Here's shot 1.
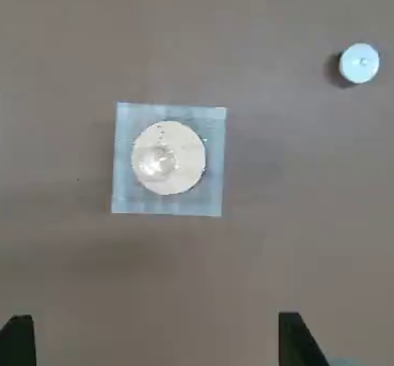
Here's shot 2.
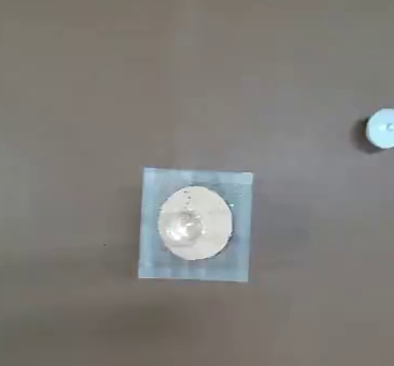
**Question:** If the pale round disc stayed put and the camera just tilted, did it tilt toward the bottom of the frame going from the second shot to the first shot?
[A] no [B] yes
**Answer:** [B]

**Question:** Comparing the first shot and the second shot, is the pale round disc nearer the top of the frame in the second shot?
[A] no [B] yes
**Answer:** [A]

